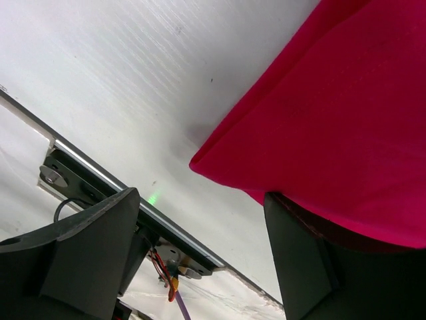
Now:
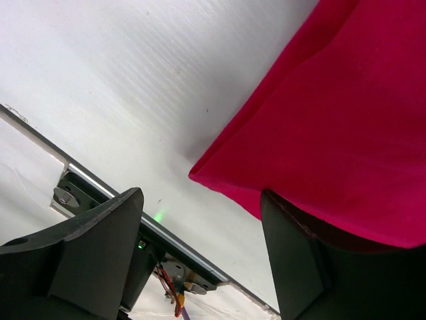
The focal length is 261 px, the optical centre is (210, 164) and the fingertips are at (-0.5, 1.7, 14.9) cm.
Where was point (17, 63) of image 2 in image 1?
out of view
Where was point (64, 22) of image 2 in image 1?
out of view
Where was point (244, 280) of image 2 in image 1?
[241, 266]
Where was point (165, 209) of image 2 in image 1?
[160, 192]
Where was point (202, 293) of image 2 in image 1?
[196, 278]
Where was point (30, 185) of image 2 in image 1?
[15, 163]
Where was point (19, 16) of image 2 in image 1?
out of view
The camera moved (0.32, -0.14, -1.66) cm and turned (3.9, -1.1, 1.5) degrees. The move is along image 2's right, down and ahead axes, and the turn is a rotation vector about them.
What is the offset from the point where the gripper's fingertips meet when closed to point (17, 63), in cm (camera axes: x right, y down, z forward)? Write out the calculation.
Same point in image 1: out of view, so can't triangulate
Depth by eye ≈ 16.8 cm
Right of the camera ≈ -12.6 cm
Down from the camera ≈ -6.6 cm
From the fingertips = (right, down, depth) − fingertips = (-12.6, -6.6, 16.8) − (-0.5, 1.7, 14.9) = (-12.1, -8.3, 1.9) cm
If I closed now, would that point be between the fingertips? no
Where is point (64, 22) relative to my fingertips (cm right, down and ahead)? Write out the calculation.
Same point in image 1: out of view, so can't triangulate
Depth by eye ≈ 13.3 cm
Right of the camera = (x − centre x) × depth / focal length = (64 − 210) × 13.3 / 261 = -7.4 cm
Down from the camera = (y − centre y) × depth / focal length = (22 − 164) × 13.3 / 261 = -7.2 cm
From the fingertips = (right, down, depth) − fingertips = (-7.4, -7.2, 13.3) − (-0.5, 1.7, 14.9) = (-6.9, -8.9, -1.6) cm
If I closed now, would that point be between the fingertips? no
